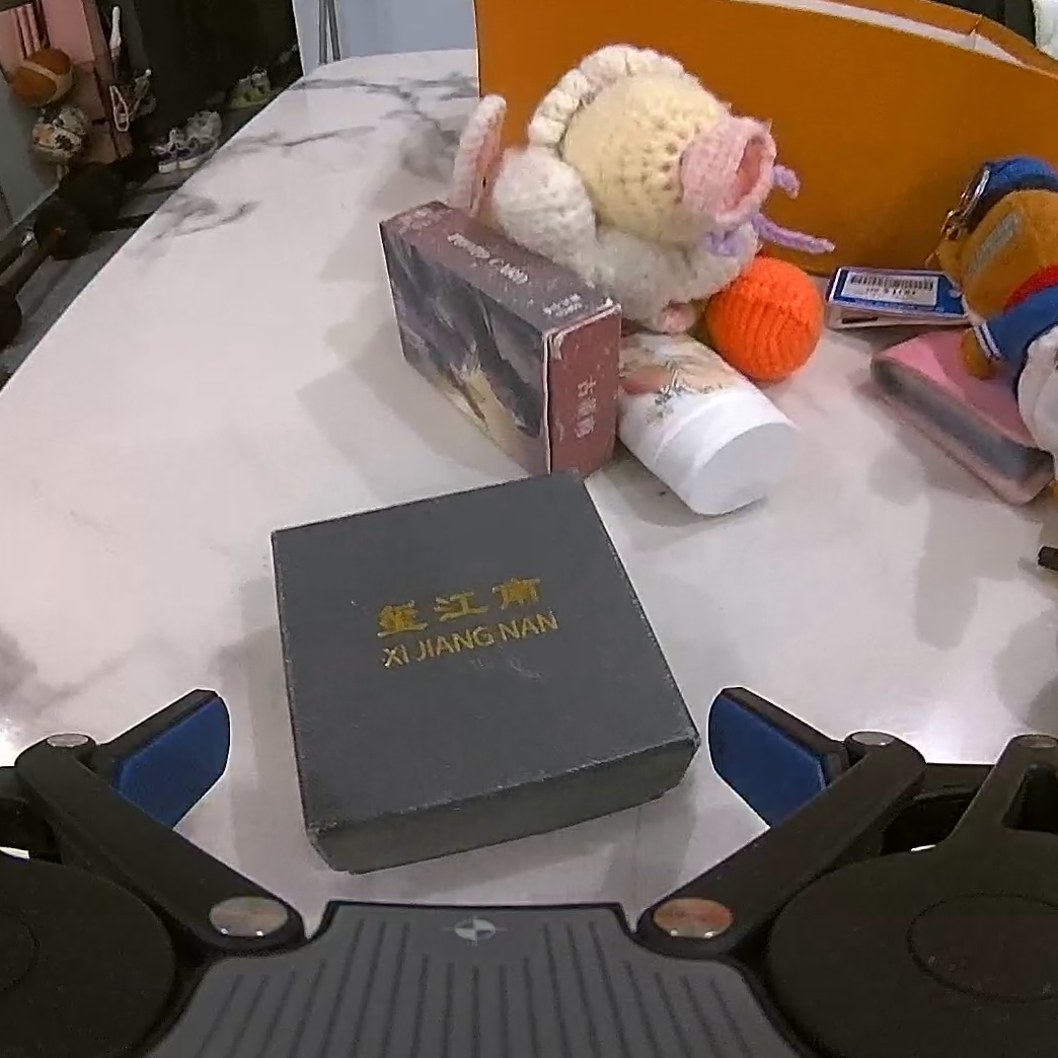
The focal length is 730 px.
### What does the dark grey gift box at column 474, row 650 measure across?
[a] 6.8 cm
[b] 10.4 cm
a

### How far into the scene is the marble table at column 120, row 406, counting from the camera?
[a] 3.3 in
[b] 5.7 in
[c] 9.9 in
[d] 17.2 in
c

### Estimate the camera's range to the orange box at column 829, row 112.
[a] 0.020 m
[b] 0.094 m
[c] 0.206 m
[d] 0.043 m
c

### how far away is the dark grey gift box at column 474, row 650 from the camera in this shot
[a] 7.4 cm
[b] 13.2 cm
b

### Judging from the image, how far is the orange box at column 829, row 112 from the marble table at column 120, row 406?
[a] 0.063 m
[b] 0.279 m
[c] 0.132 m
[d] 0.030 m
b

